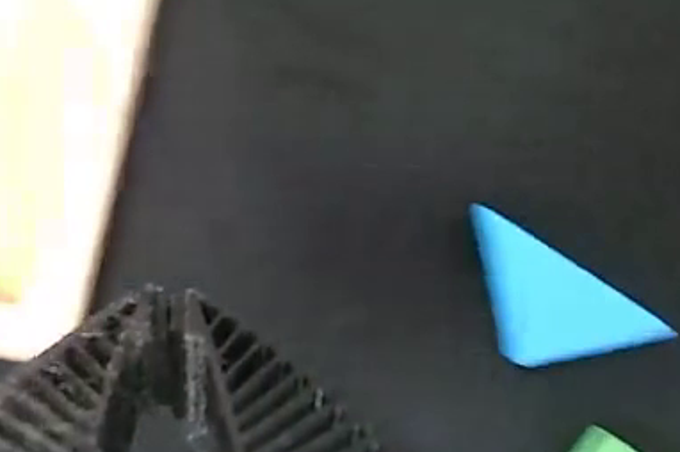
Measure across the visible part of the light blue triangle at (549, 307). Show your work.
Actual span ≈ 2.5 cm
Edge pixels: (513, 363), (577, 264)
Span in pixels = √((577 - 513)² + (363 - 264)²) = 118 px
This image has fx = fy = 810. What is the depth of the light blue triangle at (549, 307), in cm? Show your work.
Depth = focal length · actual span / span in pixels = 810 · 2.5 / 118 = 17.2 cm
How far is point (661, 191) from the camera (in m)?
0.180
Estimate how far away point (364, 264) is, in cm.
17.9
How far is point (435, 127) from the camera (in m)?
0.176
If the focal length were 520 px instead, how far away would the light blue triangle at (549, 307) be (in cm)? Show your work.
Depth = focal length · actual span / span in pixels = 520 · 2.5 / 118 = 11.0 cm
